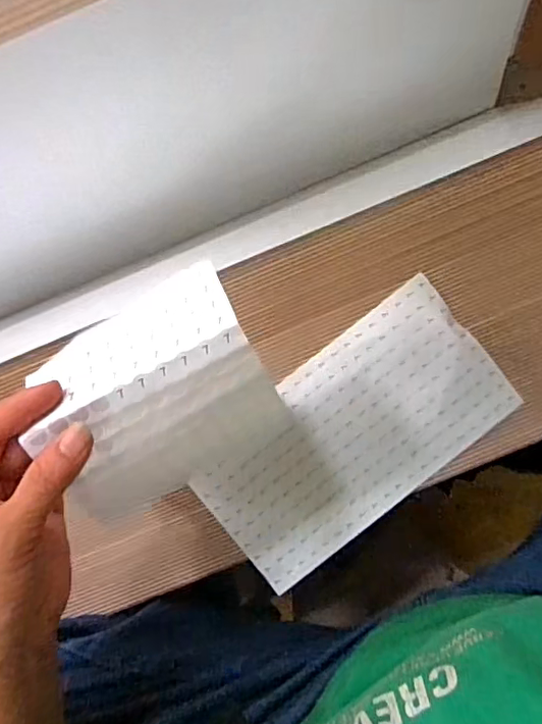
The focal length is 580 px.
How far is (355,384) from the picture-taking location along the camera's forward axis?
0.42 m

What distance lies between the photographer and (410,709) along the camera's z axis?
25.8cm

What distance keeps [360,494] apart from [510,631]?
16.8 cm

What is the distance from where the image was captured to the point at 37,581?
27.7cm

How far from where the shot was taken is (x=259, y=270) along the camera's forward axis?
0.41 m

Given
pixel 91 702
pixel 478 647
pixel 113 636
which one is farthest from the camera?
pixel 113 636

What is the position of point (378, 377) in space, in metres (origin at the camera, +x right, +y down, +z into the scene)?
(0.079, 0.012, 0.424)

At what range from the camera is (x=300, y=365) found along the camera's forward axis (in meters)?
0.42

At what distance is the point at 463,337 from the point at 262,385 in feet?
0.59

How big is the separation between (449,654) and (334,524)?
0.16m

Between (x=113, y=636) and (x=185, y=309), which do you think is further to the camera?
(x=113, y=636)

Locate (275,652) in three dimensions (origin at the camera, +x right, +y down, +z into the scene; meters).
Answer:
(0.003, 0.218, 0.434)

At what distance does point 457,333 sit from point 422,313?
0.098 feet

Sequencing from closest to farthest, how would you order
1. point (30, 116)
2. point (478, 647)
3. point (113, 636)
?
point (478, 647)
point (113, 636)
point (30, 116)

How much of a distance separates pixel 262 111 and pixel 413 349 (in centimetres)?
45.7

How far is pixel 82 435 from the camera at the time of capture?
0.27m

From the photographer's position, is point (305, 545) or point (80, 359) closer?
point (80, 359)

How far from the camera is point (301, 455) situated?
0.43 m

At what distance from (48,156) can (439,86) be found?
1.570 ft

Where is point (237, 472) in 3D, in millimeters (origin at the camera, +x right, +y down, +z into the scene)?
(-25, 82, 430)

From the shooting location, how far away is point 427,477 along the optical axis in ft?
1.41

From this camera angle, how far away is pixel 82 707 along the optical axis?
0.35m

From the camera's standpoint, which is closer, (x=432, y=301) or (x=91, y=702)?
(x=91, y=702)
